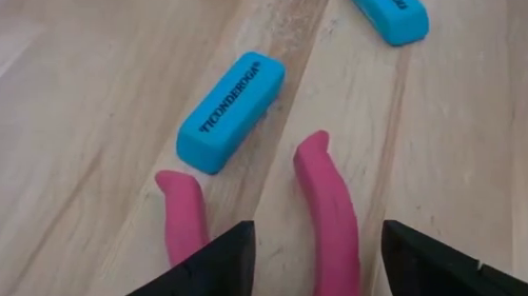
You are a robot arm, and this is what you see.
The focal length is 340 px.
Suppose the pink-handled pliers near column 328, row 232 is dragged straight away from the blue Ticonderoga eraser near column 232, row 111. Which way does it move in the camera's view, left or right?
right
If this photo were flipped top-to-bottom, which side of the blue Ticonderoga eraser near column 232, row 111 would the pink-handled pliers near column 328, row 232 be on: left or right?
right
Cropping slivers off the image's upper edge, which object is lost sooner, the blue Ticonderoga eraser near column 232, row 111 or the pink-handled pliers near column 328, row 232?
the blue Ticonderoga eraser
